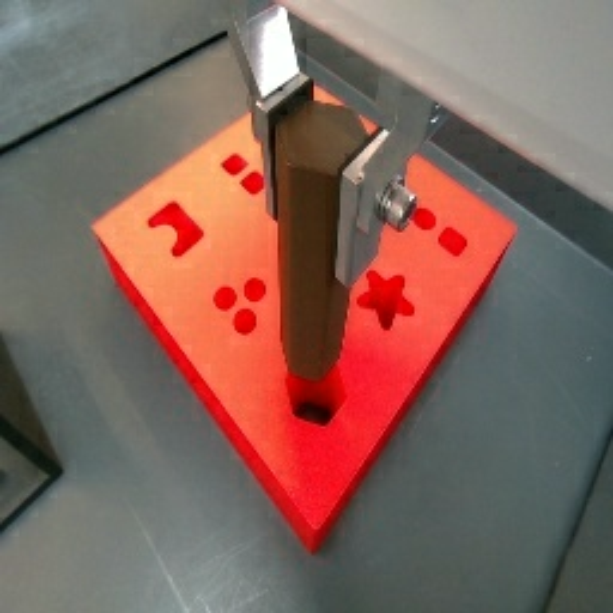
Prompt: Compute the depth difference, the surface at (504, 389) minus the surface at (235, 506).
Response: 1.6 inches

Prompt: What's the camera's distance to the surface at (87, 592)?
Response: 8.4 inches

Prompt: Tell me if the surface at (362, 393) is beyond 20 inches from the camera.
Response: Nope

Prompt: Quick one: depth of the surface at (334, 477)?
Response: 7.8 inches

Prompt: From the surface at (235, 506), how far is the surface at (87, 592)?
Response: 3.5 inches

Prompt: Tell me which of the surface at (343, 372) and the surface at (295, 506) sits nearer to the lens.
Response: The surface at (295, 506)

